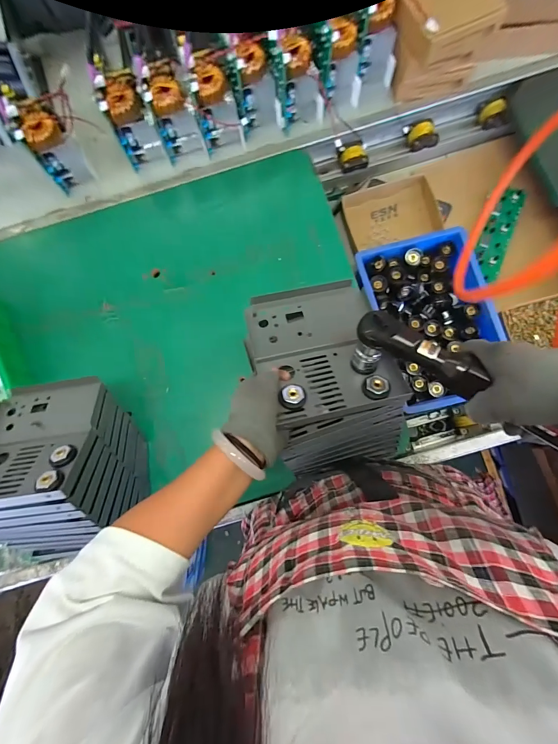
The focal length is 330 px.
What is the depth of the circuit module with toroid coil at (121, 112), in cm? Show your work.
Opposite edges: (96, 52), (147, 163)
True size ≈ 21.4 cm
Size in the image = √((147 − 96)² + (163 − 52)²) = 122 px
Distance from the camera = focal length × true size ÷ size in the image = 330 × 21.4 ÷ 122 = 57.9 cm
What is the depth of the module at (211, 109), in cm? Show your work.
Opposite edges: (199, 52), (227, 146)
True size ≈ 17.4 cm
Size in the image = √((227 − 199)² + (146 − 52)²) = 98 px
Distance from the camera = focal length × true size ÷ size in the image = 330 × 17.4 ÷ 98 = 58.6 cm
